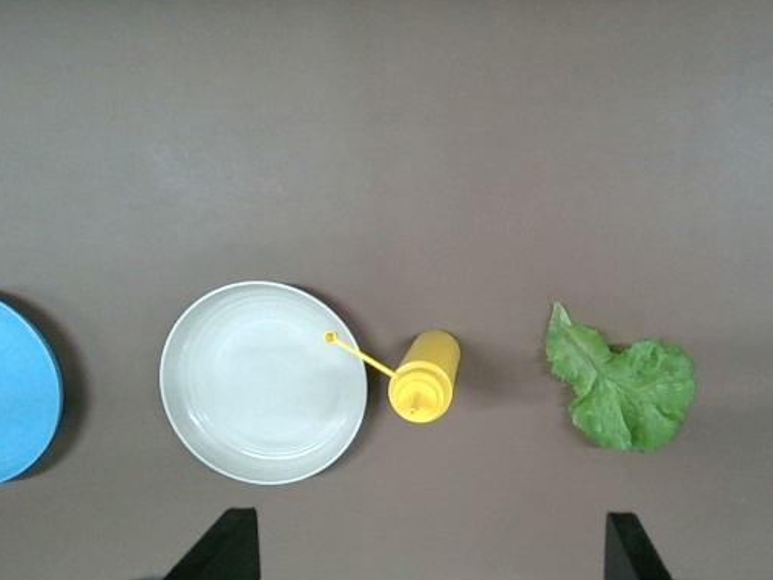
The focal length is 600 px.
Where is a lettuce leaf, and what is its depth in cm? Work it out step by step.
Pixel: (626, 387)
Edge pixels: (549, 363), (685, 413)
Size in pixels = √((685 − 549)² + (413 − 363)²) = 145 px
Real size ≈ 14.0 cm
Depth = focal length × real size / size in pixels = 600 × 14.0 / 145 = 57.9 cm
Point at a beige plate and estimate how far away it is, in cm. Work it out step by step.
Pixel: (263, 382)
Edge pixels: (160, 382), (367, 382)
Size in pixels = 367 − 160 = 207 px
Real size ≈ 19.7 cm
Depth = focal length × real size / size in pixels = 600 × 19.7 / 207 = 57.1 cm
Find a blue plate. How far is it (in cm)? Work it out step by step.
Pixel: (5, 385)
Edge pixels: (23, 315), (23, 473)
Size in pixels = 473 − 315 = 158 px
Real size ≈ 15.6 cm
Depth = focal length × real size / size in pixels = 600 × 15.6 / 158 = 59.2 cm
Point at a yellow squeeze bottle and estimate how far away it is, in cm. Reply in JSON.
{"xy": [424, 376], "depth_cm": 43.2}
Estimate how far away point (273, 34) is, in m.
0.539
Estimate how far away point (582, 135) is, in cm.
54.8
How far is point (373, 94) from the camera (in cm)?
54.5
